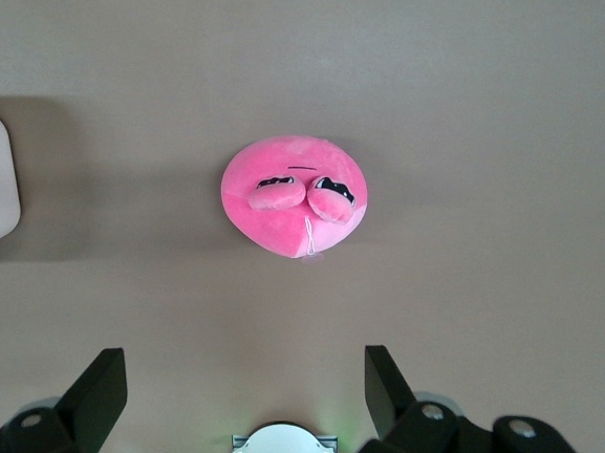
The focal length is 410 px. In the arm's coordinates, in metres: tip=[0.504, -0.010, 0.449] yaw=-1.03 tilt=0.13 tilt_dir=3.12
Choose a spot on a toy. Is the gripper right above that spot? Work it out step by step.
Toy: pixel (294, 191)
Where the gripper would land: (277, 205)
Gap right in the image ≈ 0.017 m
Gap up in the image ≈ 0.014 m
Image right, in the arm's axes = (cos(yaw), sin(yaw)) = (cos(-1.03), sin(-1.03)) = (0.515, -0.857)
Image up, in the arm's axes = (-sin(yaw), cos(yaw)) = (0.857, 0.515)
Move = gap right × image right + gap up × image up = 0.017 × (0.515, -0.857) + 0.014 × (0.857, 0.515) = (0.021, -0.007) m
Goal = tip + move = (0.504, -0.010) + (0.021, -0.007) = (0.525, -0.017) m
Length of the move = √(0.021² + (-0.007)²) = 0.022 m
Lined up (within 0.02 m)? 0.022 ≥ 0.02, so no
